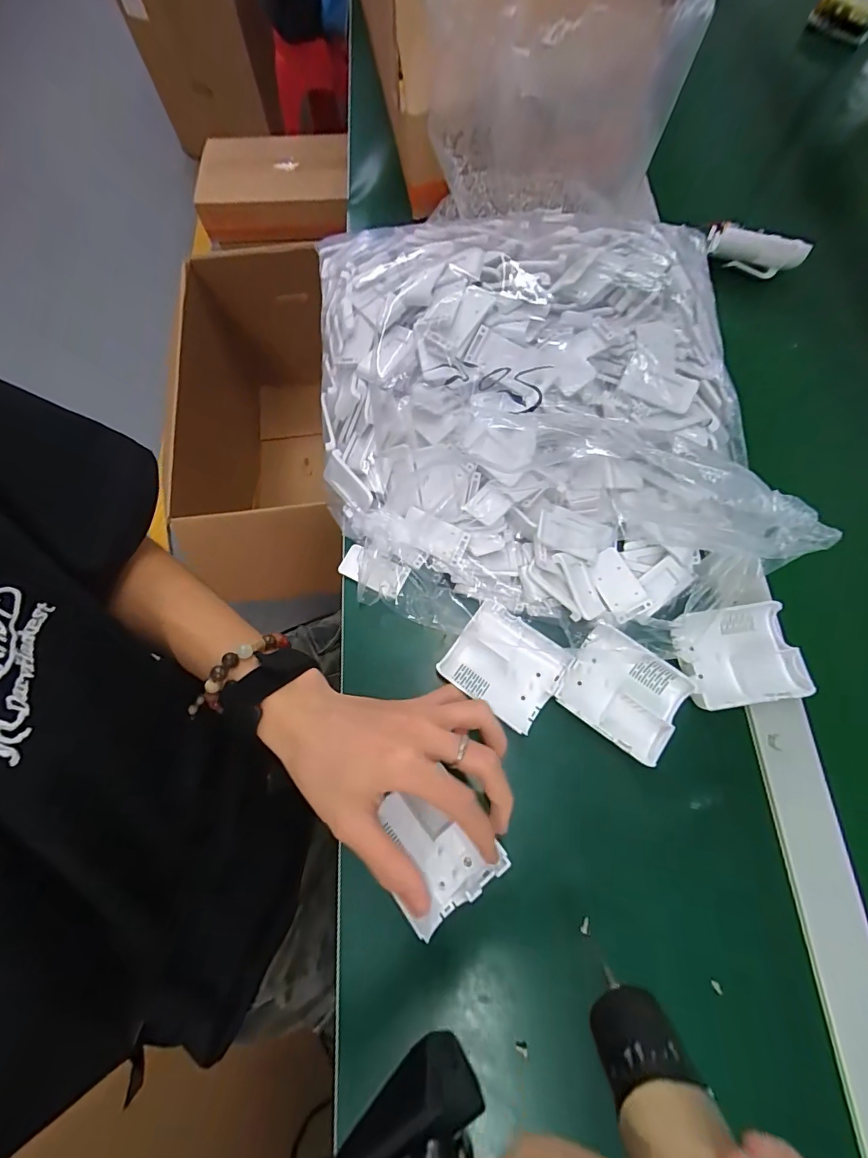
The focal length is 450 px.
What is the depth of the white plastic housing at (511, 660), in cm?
33.0
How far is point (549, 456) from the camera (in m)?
0.31
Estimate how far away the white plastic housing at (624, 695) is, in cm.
32.3
